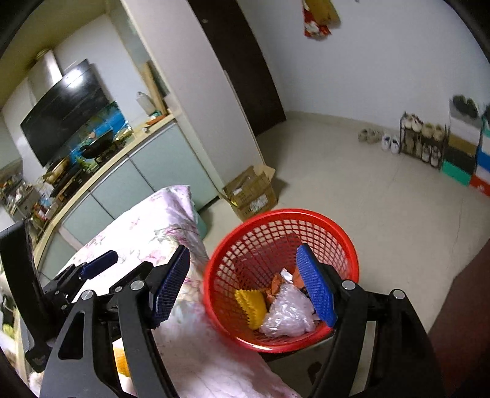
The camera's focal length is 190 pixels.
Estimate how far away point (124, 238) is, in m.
0.39
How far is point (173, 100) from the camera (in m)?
0.85
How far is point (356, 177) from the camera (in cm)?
113.3
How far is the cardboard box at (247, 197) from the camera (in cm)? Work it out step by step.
Physical size ≈ 30.3 cm
Opposite edges: (233, 209), (272, 178)
Size in pixels = √((272 - 233)² + (209 - 178)²) = 50 px
Distance from the camera = focal length × physical size / size in pixels = 190 × 30.3 / 50 = 115.1 cm
